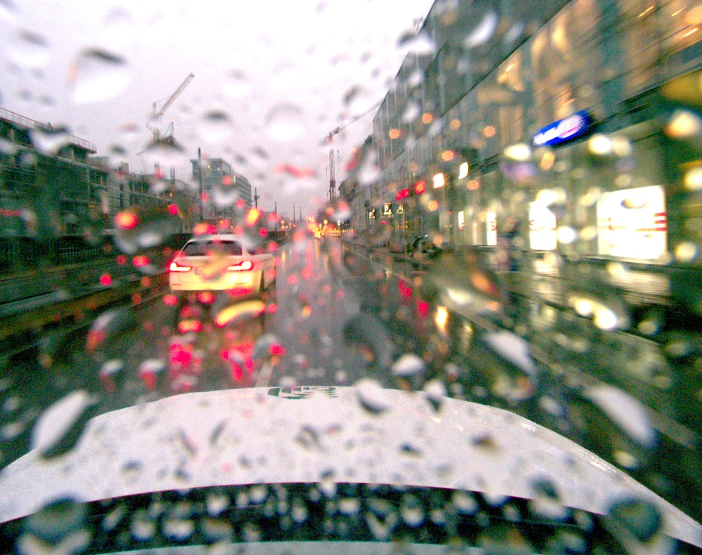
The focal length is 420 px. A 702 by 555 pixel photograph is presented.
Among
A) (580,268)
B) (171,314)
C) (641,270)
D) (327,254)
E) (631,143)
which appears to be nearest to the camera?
(171,314)

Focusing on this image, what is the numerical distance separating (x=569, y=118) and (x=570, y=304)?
30.0ft

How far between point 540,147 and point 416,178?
1028 cm

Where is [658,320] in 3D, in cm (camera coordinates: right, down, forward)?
(456, 58, 714)

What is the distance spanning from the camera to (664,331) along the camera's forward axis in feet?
22.3

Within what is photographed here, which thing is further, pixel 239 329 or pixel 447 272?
pixel 447 272

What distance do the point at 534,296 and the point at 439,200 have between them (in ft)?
75.4

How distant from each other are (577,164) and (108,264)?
15.3m

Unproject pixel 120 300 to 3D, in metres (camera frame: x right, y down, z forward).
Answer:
(-4.55, 0.47, 7.79)

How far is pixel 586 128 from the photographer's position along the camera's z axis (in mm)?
14480

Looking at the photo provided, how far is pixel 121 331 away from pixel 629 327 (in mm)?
7987

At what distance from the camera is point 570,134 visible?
1510cm

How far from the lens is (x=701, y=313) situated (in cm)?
706

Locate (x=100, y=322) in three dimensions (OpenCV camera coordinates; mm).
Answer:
(-4106, 739, 6472)

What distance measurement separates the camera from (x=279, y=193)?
203ft

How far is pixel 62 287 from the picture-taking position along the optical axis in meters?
6.29

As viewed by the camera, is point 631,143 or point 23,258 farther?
point 631,143

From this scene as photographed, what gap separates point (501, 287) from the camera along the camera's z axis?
42.9 feet

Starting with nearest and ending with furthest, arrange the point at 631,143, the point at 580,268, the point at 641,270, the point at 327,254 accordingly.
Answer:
the point at 631,143 → the point at 641,270 → the point at 580,268 → the point at 327,254

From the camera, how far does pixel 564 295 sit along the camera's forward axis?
386 inches

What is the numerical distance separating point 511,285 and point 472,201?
44.4 ft

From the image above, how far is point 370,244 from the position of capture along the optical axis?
36.8m

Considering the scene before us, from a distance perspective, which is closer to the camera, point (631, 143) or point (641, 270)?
point (631, 143)
